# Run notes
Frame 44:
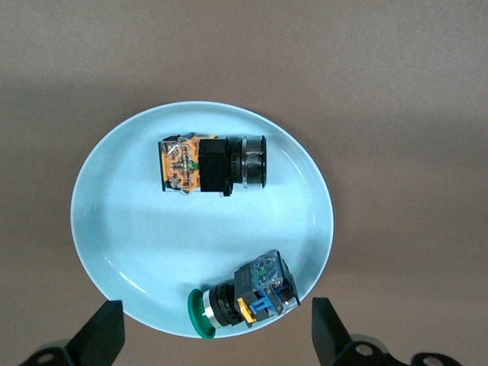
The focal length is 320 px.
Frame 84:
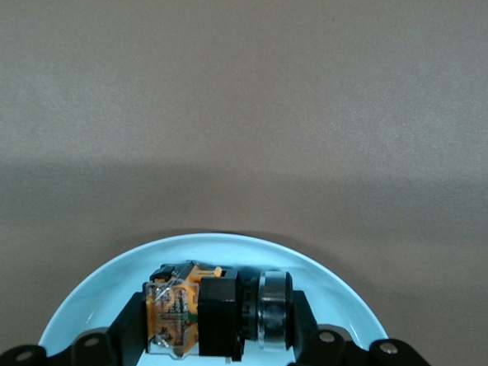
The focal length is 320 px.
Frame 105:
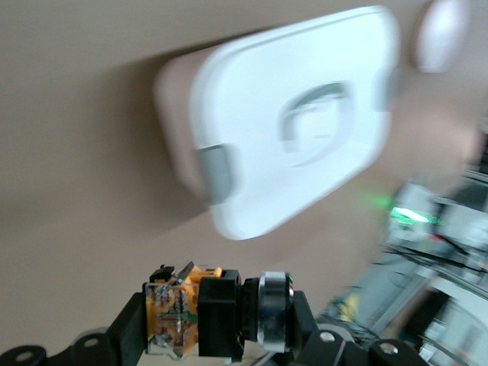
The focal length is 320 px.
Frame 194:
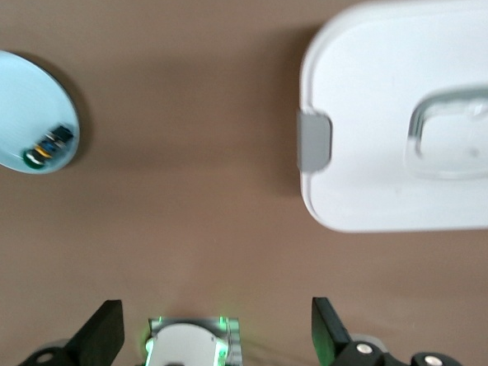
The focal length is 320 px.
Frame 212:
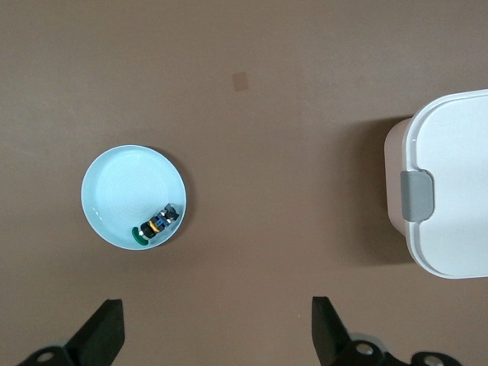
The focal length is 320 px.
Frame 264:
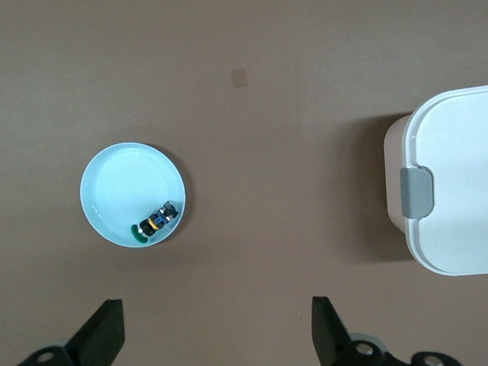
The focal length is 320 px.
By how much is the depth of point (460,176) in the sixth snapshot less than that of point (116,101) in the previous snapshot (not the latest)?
155 mm
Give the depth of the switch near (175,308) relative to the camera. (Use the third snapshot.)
Around 140 mm
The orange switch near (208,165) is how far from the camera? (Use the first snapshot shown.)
Around 200 mm
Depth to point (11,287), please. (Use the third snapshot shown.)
Around 385 mm
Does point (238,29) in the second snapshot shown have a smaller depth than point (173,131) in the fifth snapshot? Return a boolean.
True
